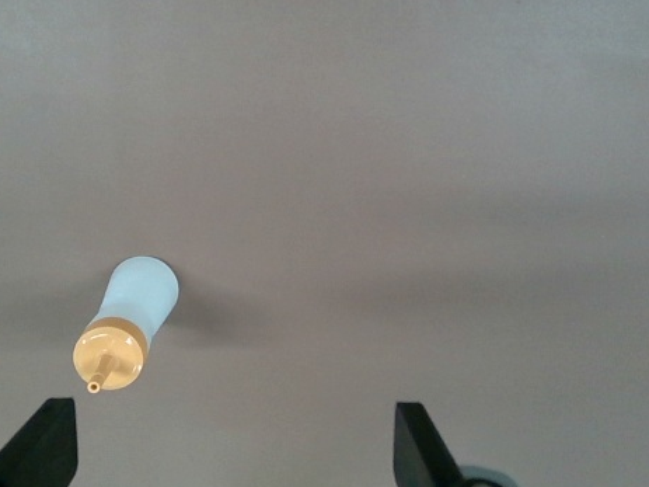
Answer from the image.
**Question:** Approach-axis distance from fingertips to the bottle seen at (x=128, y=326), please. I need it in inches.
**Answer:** 9.9 in

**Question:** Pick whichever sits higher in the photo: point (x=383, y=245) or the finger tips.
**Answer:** point (x=383, y=245)

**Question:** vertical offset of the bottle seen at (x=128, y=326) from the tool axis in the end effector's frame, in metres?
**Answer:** down 0.055 m

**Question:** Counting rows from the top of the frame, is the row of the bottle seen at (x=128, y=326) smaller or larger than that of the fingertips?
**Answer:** smaller

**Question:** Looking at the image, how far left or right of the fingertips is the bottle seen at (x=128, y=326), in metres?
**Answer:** left 0.101 m

